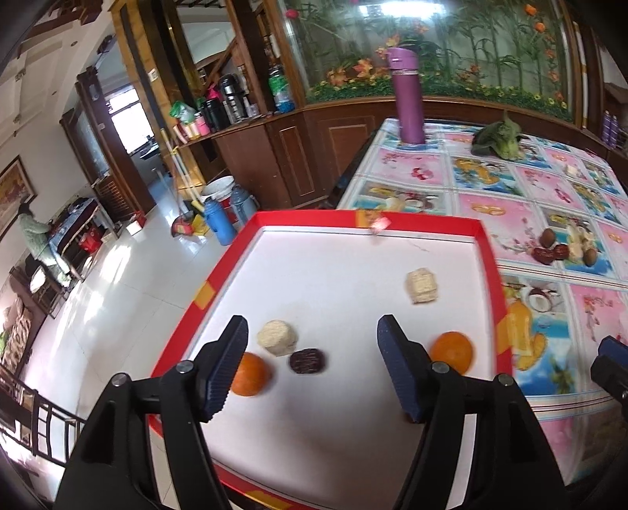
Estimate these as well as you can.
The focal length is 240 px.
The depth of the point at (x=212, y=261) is 156.0 cm.
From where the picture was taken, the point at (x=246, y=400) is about 15.5 cm away.
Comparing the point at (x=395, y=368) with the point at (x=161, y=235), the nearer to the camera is the point at (x=395, y=368).
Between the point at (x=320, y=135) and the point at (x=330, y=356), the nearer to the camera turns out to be the point at (x=330, y=356).
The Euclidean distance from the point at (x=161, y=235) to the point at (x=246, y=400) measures 248.5 cm.
